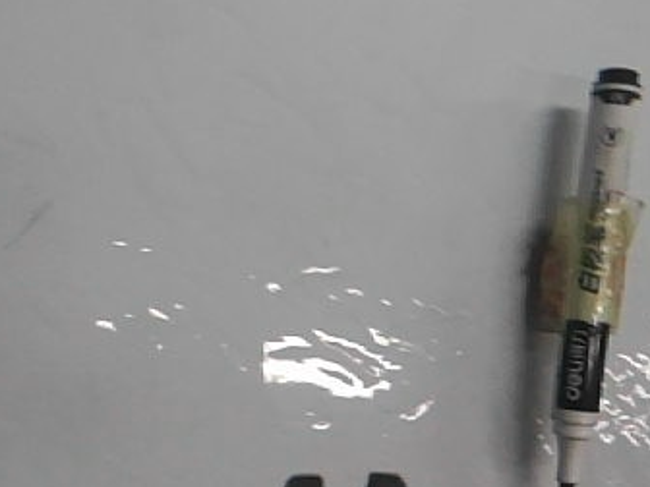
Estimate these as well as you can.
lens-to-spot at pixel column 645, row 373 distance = 31.2 cm
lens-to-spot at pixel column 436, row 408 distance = 29.2 cm
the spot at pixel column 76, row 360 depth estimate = 26.5 cm
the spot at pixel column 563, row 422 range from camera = 28.8 cm
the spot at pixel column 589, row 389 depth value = 28.6 cm
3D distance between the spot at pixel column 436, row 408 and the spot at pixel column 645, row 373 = 7.4 cm
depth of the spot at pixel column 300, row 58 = 28.5 cm
